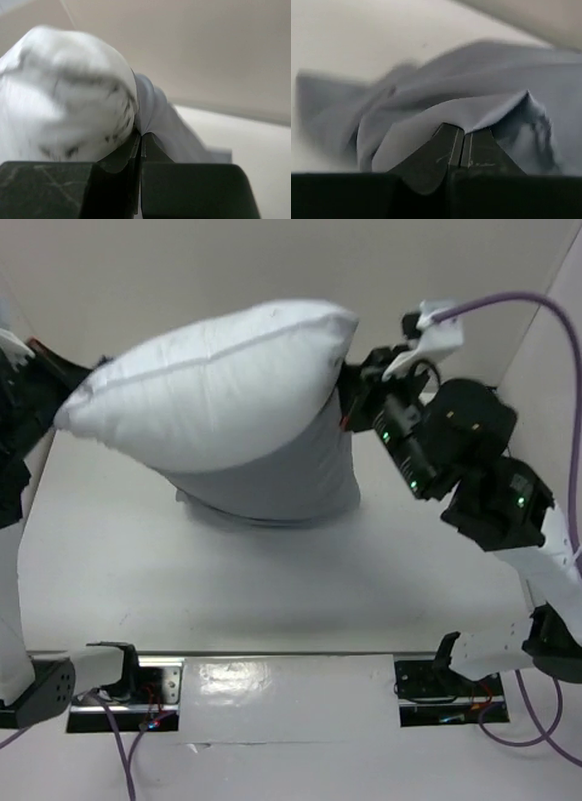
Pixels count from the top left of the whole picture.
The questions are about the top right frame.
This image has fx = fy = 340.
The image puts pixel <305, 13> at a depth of 24.4 inches.
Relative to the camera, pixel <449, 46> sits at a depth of 30.5 inches.
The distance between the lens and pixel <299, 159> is 22.2 inches.
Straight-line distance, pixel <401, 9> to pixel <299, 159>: 14.3 inches.
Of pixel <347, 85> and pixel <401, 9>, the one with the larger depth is pixel <401, 9>.
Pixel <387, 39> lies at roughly 27.3 inches from the camera.
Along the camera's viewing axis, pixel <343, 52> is 25.2 inches out.
